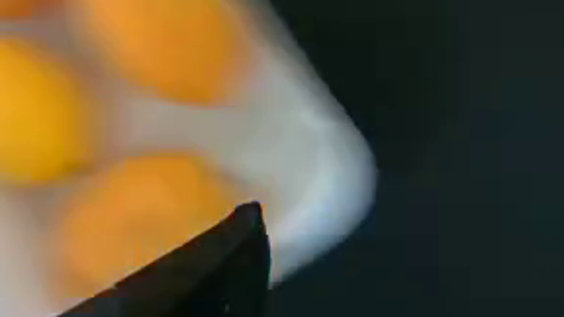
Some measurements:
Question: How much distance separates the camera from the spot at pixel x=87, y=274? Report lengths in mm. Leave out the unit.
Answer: 253

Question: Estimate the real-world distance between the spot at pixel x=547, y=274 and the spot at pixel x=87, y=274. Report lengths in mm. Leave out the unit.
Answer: 201

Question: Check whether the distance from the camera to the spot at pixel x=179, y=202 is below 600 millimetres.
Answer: yes

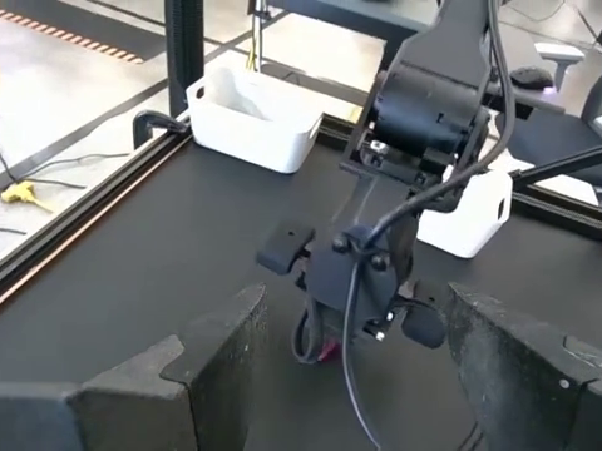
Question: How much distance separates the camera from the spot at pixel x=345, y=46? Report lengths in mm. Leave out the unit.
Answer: 3192

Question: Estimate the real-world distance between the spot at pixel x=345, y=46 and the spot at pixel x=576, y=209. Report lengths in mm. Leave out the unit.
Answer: 2870

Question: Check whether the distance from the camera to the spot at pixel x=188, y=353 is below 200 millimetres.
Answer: yes

